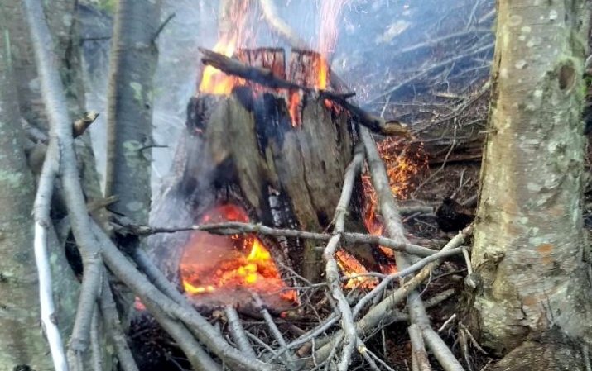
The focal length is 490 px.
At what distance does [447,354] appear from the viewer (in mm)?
2150

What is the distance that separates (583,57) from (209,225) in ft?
6.57

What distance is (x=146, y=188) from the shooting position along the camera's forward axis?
2.93m

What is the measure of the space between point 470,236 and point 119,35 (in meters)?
2.24

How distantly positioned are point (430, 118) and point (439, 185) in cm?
153

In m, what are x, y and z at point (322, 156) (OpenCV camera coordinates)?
(0.18, -0.20, 3.37)

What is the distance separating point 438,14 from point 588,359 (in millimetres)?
7719

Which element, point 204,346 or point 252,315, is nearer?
point 204,346

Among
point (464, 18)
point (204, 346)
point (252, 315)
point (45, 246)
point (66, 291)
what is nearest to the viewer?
point (45, 246)

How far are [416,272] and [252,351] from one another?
0.98m

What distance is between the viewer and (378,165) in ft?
11.3

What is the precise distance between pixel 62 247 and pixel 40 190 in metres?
0.39

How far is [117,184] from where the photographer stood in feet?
9.25

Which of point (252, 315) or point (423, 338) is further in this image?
point (252, 315)

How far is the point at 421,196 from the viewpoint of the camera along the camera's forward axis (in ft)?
15.8

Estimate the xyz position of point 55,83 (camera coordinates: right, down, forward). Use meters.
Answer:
(-1.00, -0.43, 2.04)

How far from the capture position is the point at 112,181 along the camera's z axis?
2.82 meters

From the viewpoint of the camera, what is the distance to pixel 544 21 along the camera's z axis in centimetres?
192

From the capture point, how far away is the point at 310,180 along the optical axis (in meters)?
3.40

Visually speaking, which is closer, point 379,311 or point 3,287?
point 3,287

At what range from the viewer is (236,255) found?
12.8 feet

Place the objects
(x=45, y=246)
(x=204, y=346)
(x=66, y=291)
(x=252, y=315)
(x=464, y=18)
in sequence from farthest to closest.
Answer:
(x=464, y=18)
(x=252, y=315)
(x=204, y=346)
(x=66, y=291)
(x=45, y=246)

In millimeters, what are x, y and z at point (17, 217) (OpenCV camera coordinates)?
(-1076, 125, 1902)
